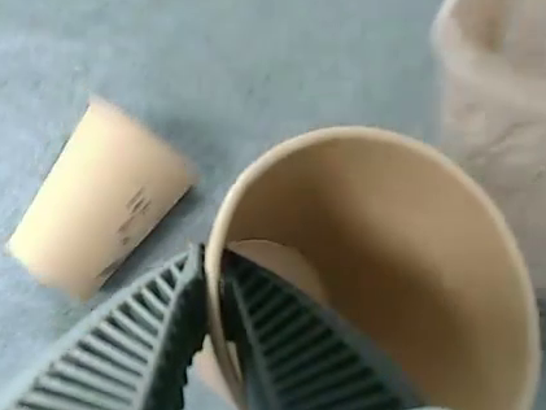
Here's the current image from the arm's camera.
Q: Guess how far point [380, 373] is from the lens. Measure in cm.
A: 9.3 centimeters
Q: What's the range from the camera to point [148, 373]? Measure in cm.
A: 9.2 centimeters
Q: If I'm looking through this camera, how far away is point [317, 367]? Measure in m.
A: 0.095 meters
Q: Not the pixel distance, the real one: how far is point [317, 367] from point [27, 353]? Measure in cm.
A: 28.5 centimeters
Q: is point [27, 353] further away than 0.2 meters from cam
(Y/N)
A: Y
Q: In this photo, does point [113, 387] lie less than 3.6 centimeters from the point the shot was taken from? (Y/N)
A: N
